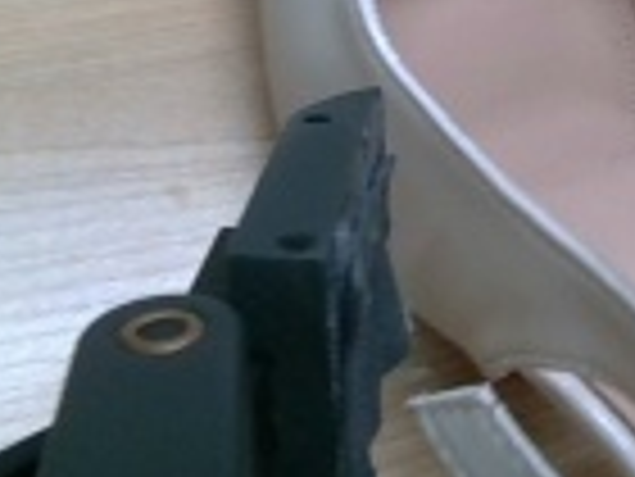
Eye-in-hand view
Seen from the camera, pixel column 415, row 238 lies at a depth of 14.8 cm.
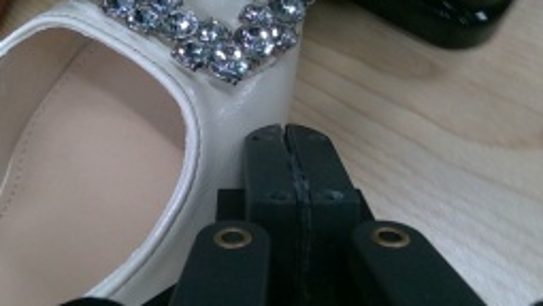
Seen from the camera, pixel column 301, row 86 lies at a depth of 13.7 cm.
